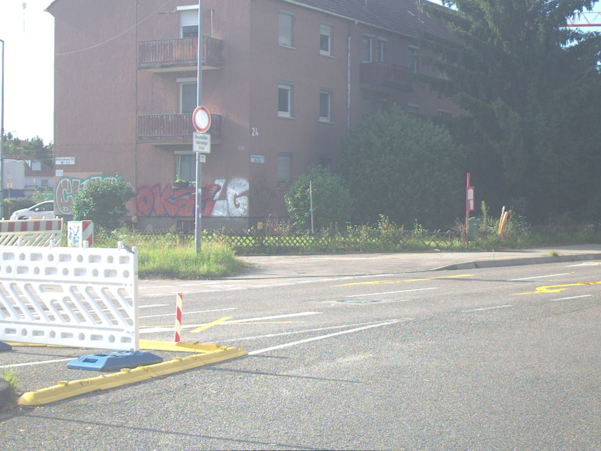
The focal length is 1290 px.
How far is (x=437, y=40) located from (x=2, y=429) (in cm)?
4792

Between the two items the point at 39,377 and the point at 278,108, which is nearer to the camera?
the point at 39,377

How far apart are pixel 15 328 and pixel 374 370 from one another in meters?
3.63

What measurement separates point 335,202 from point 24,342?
109ft

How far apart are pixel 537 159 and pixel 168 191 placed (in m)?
14.7

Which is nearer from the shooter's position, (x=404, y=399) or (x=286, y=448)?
(x=286, y=448)

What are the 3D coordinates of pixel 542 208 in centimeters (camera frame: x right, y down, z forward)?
(1002, -69, 5334)

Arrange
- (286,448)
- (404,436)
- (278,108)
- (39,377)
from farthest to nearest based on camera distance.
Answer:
(278,108) → (39,377) → (404,436) → (286,448)

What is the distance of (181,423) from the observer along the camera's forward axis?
882cm

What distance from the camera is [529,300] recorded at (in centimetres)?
2091

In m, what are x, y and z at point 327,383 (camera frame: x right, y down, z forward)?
(0.23, 1.34, 11.01)

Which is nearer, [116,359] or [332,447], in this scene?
[332,447]

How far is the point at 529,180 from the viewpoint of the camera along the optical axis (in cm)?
5157

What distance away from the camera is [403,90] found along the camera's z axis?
57420 millimetres

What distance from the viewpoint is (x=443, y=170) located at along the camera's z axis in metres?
49.7

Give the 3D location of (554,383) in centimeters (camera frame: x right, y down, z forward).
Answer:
(222, 137, 1131)

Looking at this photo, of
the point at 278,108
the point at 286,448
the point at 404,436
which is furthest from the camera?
the point at 278,108

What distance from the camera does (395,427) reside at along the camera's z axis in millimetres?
8821

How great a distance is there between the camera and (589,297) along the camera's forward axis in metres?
21.8

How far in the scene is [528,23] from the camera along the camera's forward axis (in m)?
53.5

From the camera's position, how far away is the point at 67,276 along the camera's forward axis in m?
12.4

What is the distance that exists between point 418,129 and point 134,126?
441 inches

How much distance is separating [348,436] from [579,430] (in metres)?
1.62
